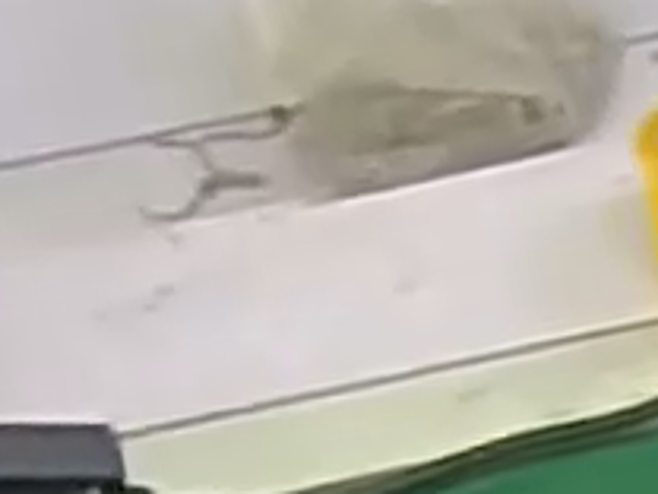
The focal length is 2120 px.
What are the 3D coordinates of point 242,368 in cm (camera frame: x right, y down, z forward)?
(-3.0, 4.2, 74.3)

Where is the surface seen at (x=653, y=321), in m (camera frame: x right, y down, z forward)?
(0.112, 0.026, 0.733)

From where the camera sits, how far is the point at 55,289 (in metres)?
0.81

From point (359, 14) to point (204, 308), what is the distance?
0.12 m

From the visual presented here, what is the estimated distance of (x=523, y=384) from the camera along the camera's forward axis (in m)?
0.71

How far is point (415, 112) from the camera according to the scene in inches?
34.33

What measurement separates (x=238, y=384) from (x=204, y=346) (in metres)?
0.03

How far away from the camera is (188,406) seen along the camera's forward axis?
0.73 metres

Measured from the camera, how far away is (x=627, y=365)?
0.71 meters

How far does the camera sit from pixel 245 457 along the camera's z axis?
26.65 inches

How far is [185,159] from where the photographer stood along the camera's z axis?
35.46 inches

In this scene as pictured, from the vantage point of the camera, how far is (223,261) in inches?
32.12

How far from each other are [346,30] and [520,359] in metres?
0.16

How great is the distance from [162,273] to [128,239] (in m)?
0.04

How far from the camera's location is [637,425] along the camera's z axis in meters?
0.69

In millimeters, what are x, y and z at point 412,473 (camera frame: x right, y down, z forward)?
(27, 72, 677)

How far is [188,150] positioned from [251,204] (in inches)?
2.45

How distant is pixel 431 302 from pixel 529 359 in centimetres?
5.5
